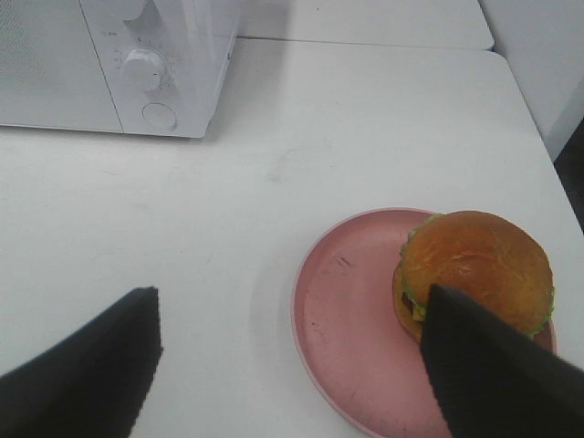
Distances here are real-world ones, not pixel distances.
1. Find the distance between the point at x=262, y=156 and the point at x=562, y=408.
About 46.8 centimetres.
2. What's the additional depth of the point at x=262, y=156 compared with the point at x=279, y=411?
About 17.4 centimetres.
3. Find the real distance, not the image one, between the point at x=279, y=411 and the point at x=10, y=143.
About 42.5 centimetres.
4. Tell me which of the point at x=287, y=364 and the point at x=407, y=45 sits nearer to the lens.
The point at x=287, y=364.
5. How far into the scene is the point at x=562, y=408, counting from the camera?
About 6.6 centimetres.
